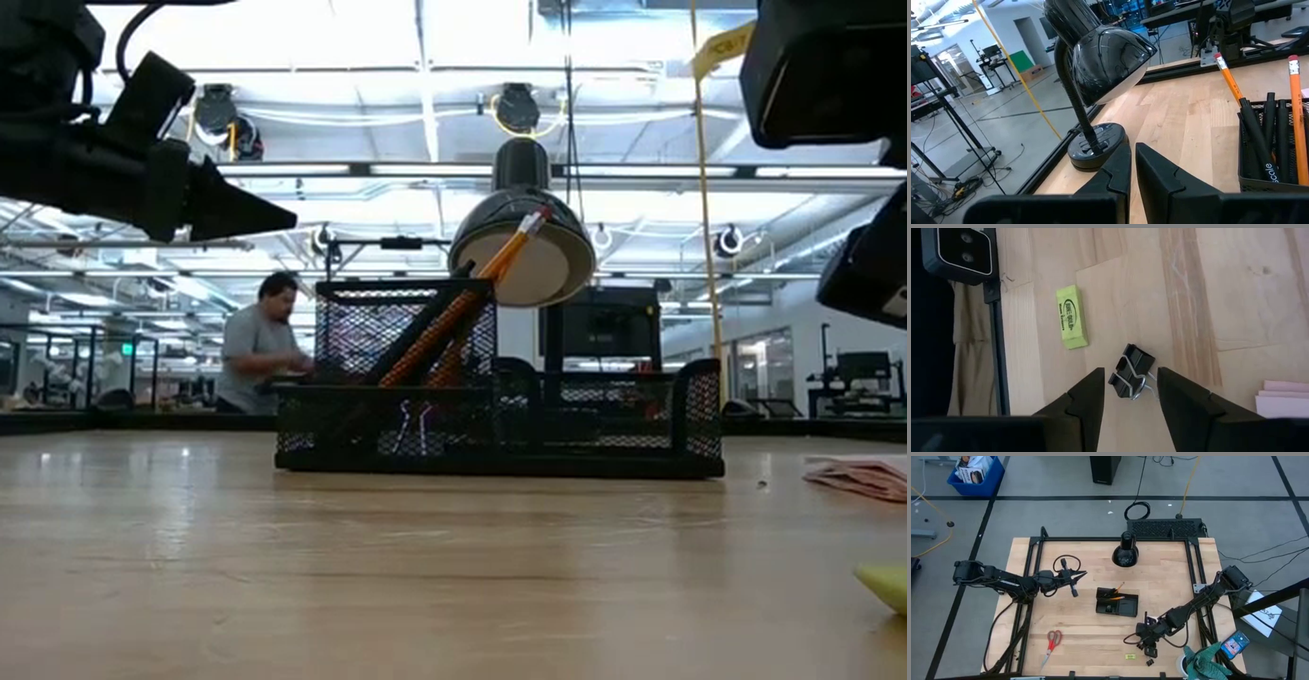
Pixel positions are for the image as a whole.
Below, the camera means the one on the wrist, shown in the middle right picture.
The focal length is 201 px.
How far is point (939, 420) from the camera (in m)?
0.035
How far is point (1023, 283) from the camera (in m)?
0.188
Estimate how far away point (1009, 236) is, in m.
0.197
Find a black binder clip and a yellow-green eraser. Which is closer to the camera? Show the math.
Black binder clip: pixel (1130, 371), depth ≈ 13.5 cm
Yellow-green eraser: pixel (1071, 316), depth ≈ 15.8 cm
Depths: 13.5 < 15.8
Closer: black binder clip
